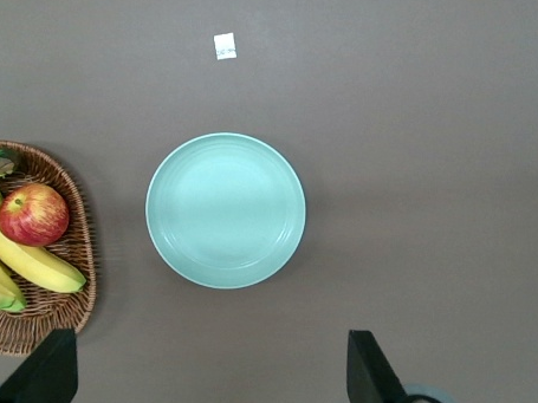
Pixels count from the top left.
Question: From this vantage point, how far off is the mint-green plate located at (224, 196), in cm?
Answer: about 58.6 centimetres

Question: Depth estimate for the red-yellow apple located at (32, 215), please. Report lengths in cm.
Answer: about 52.1 centimetres

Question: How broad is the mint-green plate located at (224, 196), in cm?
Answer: about 19.6 centimetres

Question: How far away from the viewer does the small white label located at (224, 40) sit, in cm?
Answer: about 56.3 centimetres

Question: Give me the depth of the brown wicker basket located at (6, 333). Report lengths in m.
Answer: about 0.601 metres

